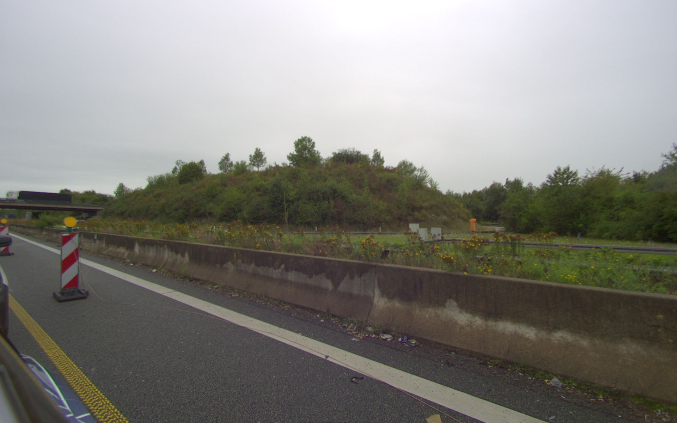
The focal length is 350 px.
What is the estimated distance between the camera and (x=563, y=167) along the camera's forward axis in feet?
125

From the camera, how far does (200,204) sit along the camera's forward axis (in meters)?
67.4

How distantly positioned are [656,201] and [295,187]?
49.5 meters

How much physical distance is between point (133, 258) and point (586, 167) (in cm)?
4394

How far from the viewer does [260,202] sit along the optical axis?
59.7 meters

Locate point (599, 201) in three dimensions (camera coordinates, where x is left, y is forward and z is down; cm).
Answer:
(-2578, 3406, -81)

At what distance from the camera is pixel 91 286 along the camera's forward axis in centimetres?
742

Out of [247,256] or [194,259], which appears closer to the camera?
[247,256]

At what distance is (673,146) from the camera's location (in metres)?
29.0

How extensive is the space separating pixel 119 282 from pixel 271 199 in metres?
49.5

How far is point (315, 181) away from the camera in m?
67.9

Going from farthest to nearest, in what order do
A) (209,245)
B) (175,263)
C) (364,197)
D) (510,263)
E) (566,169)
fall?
(364,197)
(566,169)
(175,263)
(209,245)
(510,263)

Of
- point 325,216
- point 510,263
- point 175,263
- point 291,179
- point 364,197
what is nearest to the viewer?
point 510,263

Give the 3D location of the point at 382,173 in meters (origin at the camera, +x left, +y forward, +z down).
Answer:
(-10.67, 75.84, -7.63)

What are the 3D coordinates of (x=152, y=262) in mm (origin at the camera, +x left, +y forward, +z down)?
(5162, 10046, 1450)

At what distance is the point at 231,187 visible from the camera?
72581mm

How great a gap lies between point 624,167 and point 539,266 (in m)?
40.9

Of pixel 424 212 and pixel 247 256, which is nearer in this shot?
pixel 247 256

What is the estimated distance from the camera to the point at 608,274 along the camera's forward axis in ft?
12.0

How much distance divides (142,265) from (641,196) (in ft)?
122

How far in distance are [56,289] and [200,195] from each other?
70.2 meters

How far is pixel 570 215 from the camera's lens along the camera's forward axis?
38.5m
